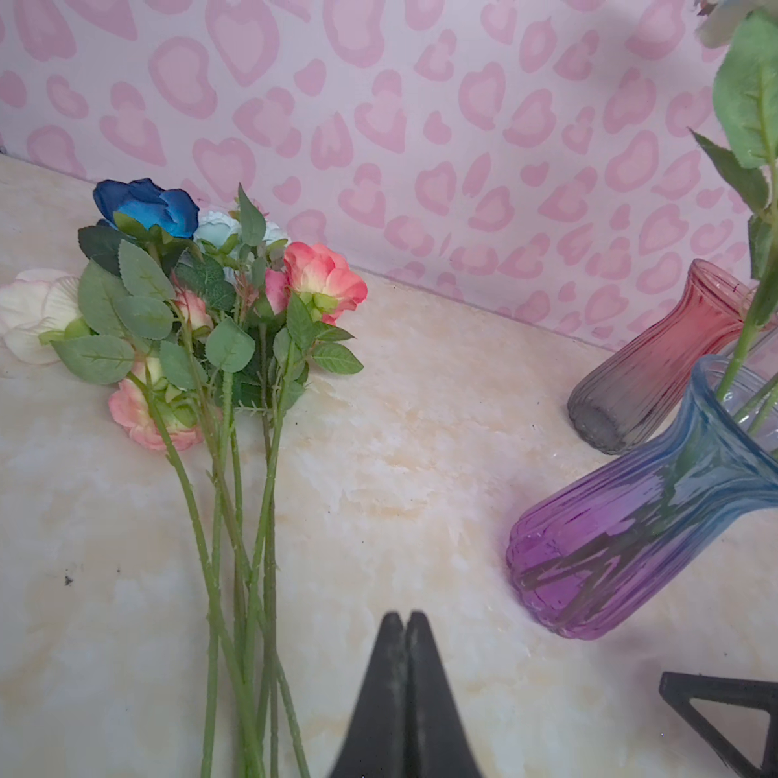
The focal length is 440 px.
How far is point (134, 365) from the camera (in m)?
0.318
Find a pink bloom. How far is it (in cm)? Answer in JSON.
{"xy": [329, 287], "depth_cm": 42.1}
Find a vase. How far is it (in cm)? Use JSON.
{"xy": [605, 541], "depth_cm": 30.7}
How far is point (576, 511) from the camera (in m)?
0.329
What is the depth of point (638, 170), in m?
0.592
